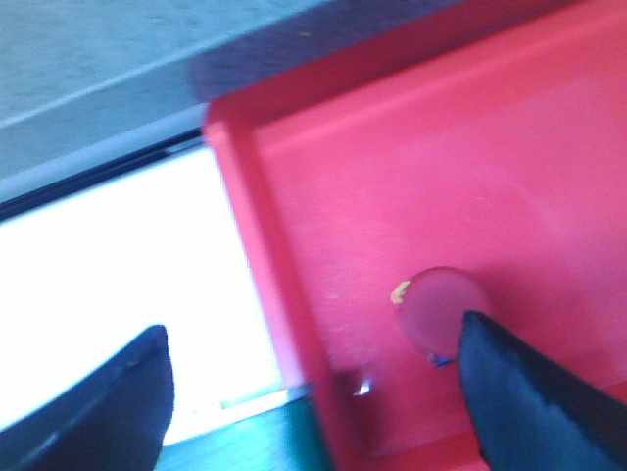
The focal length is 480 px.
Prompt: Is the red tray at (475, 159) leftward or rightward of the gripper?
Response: Right

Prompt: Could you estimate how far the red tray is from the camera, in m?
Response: 0.292 m

